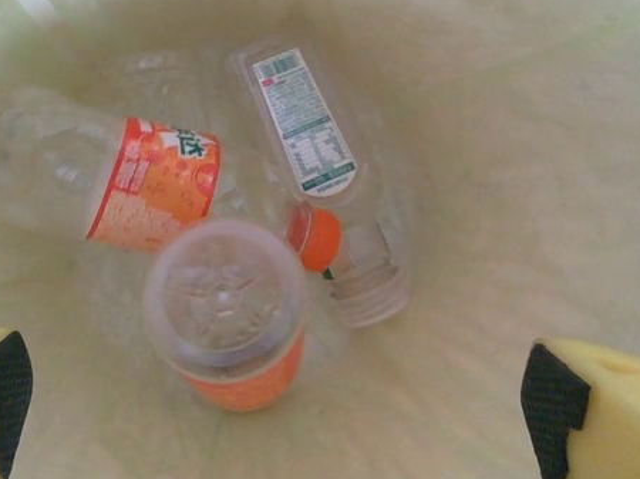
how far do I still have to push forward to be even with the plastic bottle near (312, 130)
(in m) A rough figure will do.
0.19

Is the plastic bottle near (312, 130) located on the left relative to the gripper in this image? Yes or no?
No

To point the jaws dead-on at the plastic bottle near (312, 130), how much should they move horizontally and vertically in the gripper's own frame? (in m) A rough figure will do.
right by 0.02, down by 0.04

